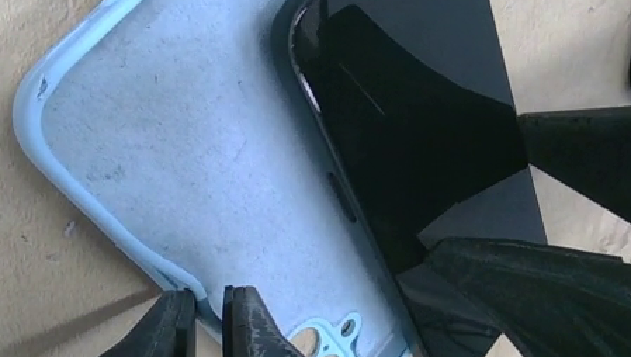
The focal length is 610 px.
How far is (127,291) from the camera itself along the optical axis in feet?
0.48

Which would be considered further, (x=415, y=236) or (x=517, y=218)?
(x=517, y=218)

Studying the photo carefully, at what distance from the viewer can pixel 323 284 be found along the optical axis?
7.16 inches

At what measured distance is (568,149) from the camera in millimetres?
202

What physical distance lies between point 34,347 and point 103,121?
0.186 ft

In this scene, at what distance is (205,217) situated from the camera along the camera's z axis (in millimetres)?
150

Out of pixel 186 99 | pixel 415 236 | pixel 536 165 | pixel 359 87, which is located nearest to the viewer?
pixel 186 99

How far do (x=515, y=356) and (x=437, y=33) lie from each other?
0.17 m

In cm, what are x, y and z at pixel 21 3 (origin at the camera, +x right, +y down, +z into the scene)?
(-5.9, -3.5, 11.5)

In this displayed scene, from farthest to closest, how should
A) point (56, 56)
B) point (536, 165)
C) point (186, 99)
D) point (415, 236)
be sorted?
point (536, 165) → point (415, 236) → point (186, 99) → point (56, 56)

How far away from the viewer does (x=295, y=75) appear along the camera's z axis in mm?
147

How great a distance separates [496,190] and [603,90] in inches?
3.53

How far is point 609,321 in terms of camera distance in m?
0.15

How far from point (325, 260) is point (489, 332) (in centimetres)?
7.8

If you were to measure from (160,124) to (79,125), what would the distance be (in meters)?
0.02

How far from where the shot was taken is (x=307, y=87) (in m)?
0.15

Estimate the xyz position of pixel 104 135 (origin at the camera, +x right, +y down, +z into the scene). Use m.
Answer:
(-0.047, -0.009, 0.129)

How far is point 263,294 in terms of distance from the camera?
0.552ft

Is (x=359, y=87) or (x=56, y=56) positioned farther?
(x=359, y=87)

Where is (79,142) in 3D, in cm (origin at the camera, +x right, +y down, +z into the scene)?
(-5.1, -0.8, 12.6)

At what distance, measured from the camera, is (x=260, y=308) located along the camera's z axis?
12.4 centimetres

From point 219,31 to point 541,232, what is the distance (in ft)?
0.47

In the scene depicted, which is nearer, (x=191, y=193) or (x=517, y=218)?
(x=191, y=193)
